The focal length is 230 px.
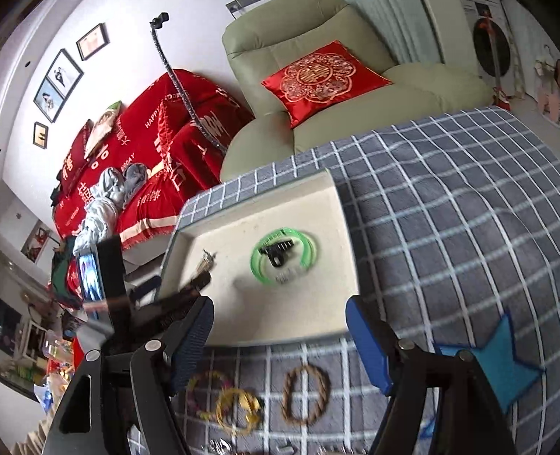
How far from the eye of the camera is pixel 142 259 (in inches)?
49.88

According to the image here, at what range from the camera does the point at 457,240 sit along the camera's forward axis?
18.0 centimetres

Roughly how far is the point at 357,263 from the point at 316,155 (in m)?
0.23

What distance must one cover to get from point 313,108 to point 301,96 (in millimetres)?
75

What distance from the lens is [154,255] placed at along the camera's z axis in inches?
49.40

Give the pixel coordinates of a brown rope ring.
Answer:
(305, 395)

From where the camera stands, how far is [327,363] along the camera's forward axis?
0.574 feet

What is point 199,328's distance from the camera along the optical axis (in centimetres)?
9.3

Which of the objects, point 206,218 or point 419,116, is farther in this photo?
point 419,116

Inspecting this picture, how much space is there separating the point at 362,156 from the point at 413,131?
10.6 cm

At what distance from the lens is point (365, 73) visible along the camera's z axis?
660 millimetres

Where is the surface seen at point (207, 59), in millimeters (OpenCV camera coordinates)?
(-486, -1163, 1184)

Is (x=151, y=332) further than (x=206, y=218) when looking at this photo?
No

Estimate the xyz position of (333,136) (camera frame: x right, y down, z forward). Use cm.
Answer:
(14.8, -25.6, 58.7)

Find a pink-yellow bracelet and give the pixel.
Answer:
(202, 390)

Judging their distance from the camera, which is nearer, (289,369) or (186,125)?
(289,369)

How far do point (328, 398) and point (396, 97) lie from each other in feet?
2.46

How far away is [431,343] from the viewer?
141mm

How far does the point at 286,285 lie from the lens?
0.25 meters
